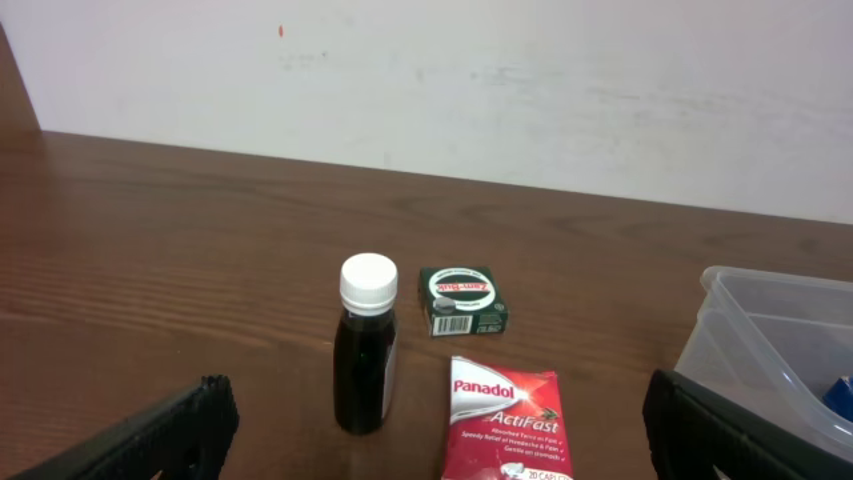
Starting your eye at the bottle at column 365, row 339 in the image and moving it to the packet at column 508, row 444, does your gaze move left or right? right
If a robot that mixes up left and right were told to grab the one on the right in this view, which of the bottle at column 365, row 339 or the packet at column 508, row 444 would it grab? the bottle
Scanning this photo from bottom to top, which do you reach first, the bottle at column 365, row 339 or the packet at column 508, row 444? the packet
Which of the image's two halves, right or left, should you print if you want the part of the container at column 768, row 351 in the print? right
